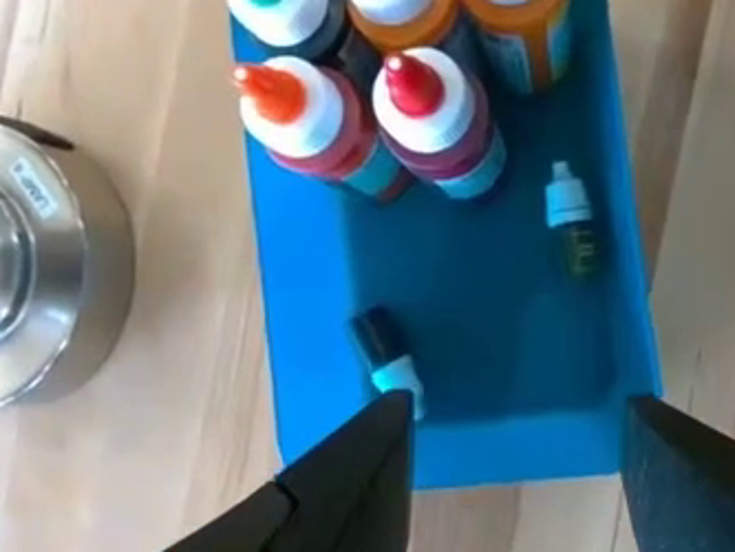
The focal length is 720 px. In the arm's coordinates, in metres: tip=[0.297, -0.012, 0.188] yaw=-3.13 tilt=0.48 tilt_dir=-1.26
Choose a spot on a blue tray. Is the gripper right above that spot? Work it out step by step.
Blue tray: at (495, 369)
Going straight down, the gripper lands at: (561, 404)
Gap right in the picture ≈ -0.026 m
Gap up in the picture ≈ 0.013 m
Picture right, in the arm's axes = (cos(yaw), sin(yaw)) = (cos(-3.13), sin(-3.13)) = (-1.000, -0.012)
Picture up, in the arm's axes = (-sin(yaw), cos(yaw)) = (0.012, -1.000)
Move = gap right × picture right + gap up × picture up = -0.026 × (-1.000, -0.012) + 0.013 × (0.012, -1.000) = (0.026, -0.013) m
Target = tip + move = (0.297, -0.012) + (0.026, -0.013) = (0.323, -0.025) m
Length of the move = √(0.026² + (-0.013)²) = 0.029 m
Lined up (within 0.02 m)? 0.029 ≥ 0.02, so no
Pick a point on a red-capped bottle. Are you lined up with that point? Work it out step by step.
Red-capped bottle: at (442, 135)
Going straight down, the gripper lands at: (561, 404)
Gap right in the picture ≈ -0.030 m
Gap up in the picture ≈ 0.078 m
Picture right, in the arm's axes = (cos(yaw), sin(yaw)) = (cos(-3.13), sin(-3.13)) = (-1.000, -0.012)
Picture up, in the arm's axes = (-sin(yaw), cos(yaw)) = (0.012, -1.000)
Move = gap right × picture right + gap up × picture up = -0.030 × (-1.000, -0.012) + 0.078 × (0.012, -1.000) = (0.031, -0.078) m
Target = tip + move = (0.297, -0.012) + (0.031, -0.078) = (0.328, -0.090) m
Length of the move = √(0.031² + (-0.078)²) = 0.084 m
Lined up (within 0.02 m)? 0.084 ≥ 0.02, so no
